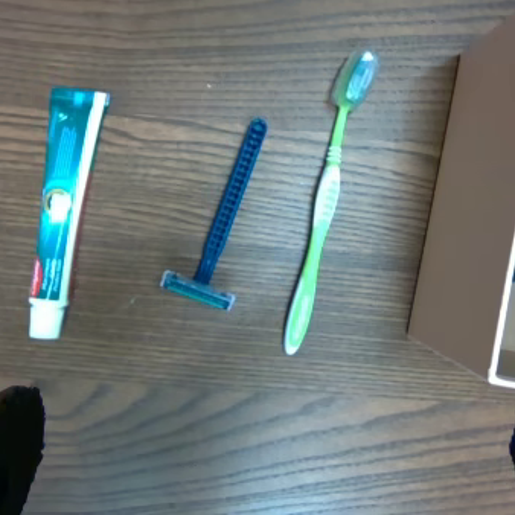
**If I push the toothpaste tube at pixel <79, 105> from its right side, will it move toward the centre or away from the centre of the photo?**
Away from the centre

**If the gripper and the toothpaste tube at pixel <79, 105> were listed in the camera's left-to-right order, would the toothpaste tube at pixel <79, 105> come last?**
No

